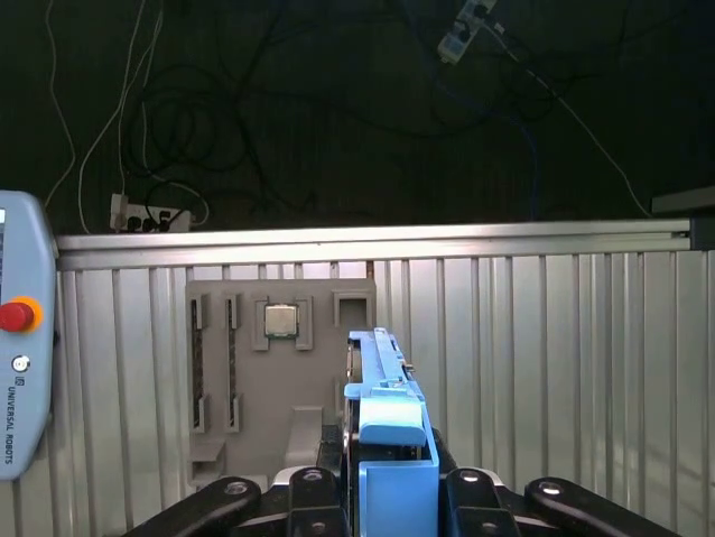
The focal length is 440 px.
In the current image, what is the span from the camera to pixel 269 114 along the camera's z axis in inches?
51.83

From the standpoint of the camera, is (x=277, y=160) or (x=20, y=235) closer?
(x=20, y=235)

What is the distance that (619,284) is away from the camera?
51.8 centimetres

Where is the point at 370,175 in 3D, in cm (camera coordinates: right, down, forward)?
(3.9, -27.9, 133.8)

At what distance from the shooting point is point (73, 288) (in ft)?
1.579

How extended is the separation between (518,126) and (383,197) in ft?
1.551

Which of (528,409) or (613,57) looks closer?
(528,409)

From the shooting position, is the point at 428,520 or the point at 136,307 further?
the point at 136,307

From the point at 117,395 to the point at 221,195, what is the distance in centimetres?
91.3

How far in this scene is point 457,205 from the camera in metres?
1.358

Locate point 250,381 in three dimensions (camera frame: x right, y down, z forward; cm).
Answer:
(-11.8, 12.5, 48.6)

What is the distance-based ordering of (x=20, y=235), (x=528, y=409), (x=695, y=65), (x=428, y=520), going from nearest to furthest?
(x=428, y=520)
(x=20, y=235)
(x=528, y=409)
(x=695, y=65)

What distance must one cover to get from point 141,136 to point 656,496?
1432 mm

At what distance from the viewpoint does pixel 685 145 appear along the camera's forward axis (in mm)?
1396

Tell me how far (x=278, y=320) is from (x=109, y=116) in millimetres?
1168

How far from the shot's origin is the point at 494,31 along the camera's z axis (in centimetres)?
134.2

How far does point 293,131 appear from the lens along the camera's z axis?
1321 mm

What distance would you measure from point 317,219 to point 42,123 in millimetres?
861

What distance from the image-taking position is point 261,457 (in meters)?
0.492

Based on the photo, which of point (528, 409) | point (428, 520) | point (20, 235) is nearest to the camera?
point (428, 520)

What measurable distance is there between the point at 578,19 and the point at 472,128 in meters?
0.473

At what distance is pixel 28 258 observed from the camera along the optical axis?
0.444 meters

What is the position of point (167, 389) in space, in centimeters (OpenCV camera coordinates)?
(-21.2, 13.5, 49.0)
